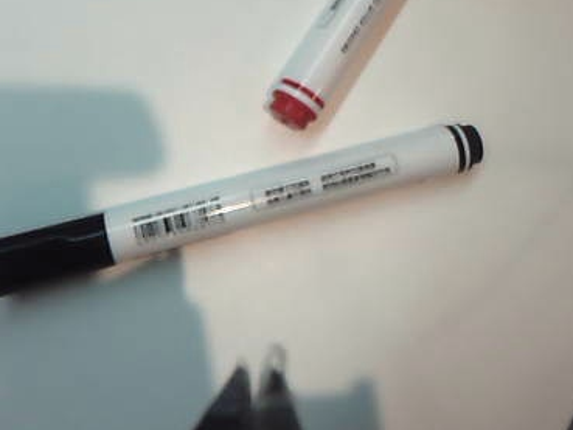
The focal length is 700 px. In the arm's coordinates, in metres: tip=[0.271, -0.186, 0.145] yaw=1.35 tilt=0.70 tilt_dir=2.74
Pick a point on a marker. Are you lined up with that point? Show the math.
Marker: pixel (152, 225)
Where the gripper would land if lowered vertically: (229, 312)
Gap right in the picture: about -0.023 m
Gap up in the picture: about 0.024 m
Picture right, in the arm's axes = (cos(yaw), sin(yaw)) = (cos(1.35), sin(1.35)) = (0.219, 0.976)
Picture up, in the arm's axes = (-sin(yaw), cos(yaw)) = (-0.976, 0.219)
Move = gap right * picture right + gap up * picture up = -0.023 * (0.219, 0.976) + 0.024 * (-0.976, 0.219) = (-0.028, -0.017) m
Target = tip + move = (0.271, -0.186) + (-0.028, -0.017) = (0.243, -0.203) m
Distance to move = sqrt((-0.028)^2 + (-0.017)^2) = 0.033 m
Lined up (within 0.02 m)? 0.033 >= 0.02, so no
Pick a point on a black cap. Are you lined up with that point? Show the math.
Black cap: pixel (25, 260)
Where the gripper would land if lowered vertically: (229, 312)
Gap right in the picture: about -0.053 m
Gap up in the picture: about 0.014 m
Picture right, in the arm's axes = (cos(yaw), sin(yaw)) = (cos(1.35), sin(1.35)) = (0.219, 0.976)
Picture up, in the arm's axes = (-sin(yaw), cos(yaw)) = (-0.976, 0.219)
Move = gap right * picture right + gap up * picture up = -0.053 * (0.219, 0.976) + 0.014 * (-0.976, 0.219) = (-0.025, -0.049) m
Target = tip + move = (0.271, -0.186) + (-0.025, -0.049) = (0.246, -0.235) m
Distance to move = sqrt((-0.025)^2 + (-0.049)^2) = 0.055 m
Lined up (within 0.02 m)? 0.055 >= 0.02, so no
